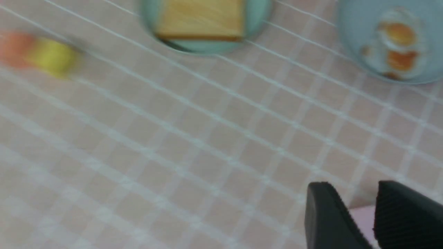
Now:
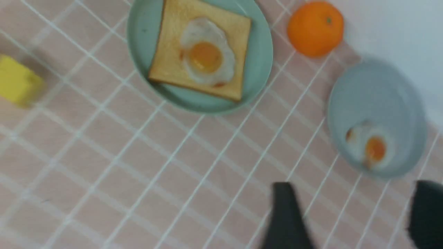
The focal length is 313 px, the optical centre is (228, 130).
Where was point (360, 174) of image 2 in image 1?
[394, 85]
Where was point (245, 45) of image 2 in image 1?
out of view
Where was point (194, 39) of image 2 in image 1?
out of view
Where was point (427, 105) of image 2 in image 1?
out of view
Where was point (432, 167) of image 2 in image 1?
out of view
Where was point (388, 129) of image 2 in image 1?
[416, 35]
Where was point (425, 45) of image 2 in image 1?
out of view
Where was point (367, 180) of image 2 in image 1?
[401, 92]
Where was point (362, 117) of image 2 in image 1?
[380, 29]
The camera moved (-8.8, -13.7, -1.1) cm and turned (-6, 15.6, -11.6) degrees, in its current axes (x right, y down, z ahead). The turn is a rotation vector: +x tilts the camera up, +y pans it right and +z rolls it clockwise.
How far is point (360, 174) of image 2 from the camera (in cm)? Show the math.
Match in image 1: (394, 85)
Lens distortion: small
With the camera's turn undone = (394, 85) rotated by (6, -15.6, 11.6) degrees = (307, 81)
Parallax in y = 81 − 174 = -93 px
Pixels from centre = 81 − 130 = -49 px
Depth = (focal length × move down − pixels from centre × move ahead) / parallax = (313 × (-13.7) − (-49) × (-1.1)) / (-93) = (-4288.1 − 53.9) / (-93) = -4342 / (-93) = 46.7 cm
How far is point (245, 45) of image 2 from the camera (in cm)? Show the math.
Match in image 1: out of view, so can't triangulate
Depth ≈ 40.8 cm
